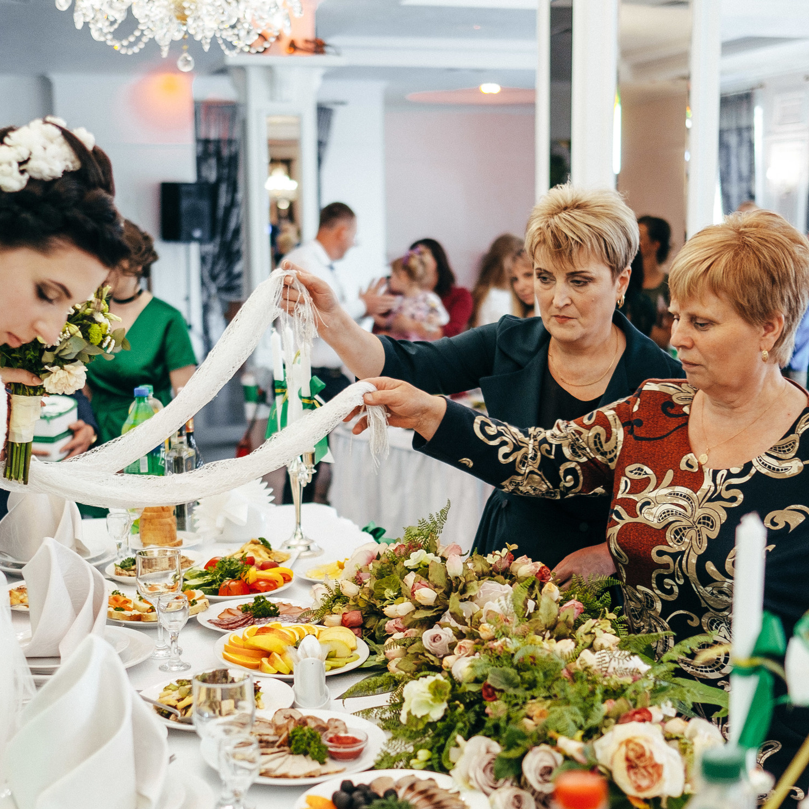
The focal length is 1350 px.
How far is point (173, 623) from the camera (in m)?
2.230
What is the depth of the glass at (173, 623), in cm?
225.6
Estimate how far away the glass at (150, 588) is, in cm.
231.7
